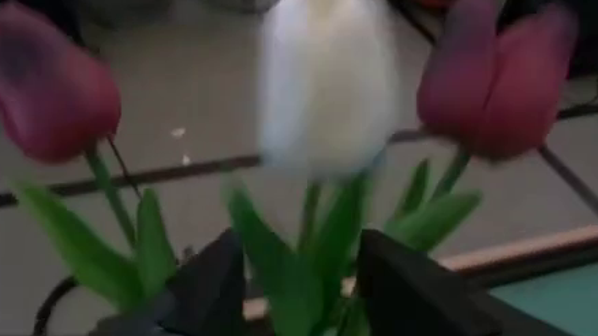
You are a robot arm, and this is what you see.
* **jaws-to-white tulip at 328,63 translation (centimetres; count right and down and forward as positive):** (1, -4, 2)
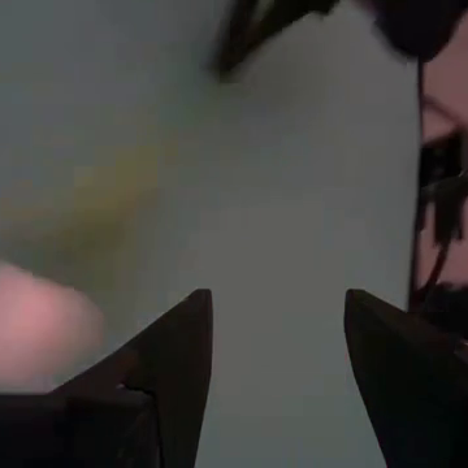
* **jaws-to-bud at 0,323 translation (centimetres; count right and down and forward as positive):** (-12, 5, 7)
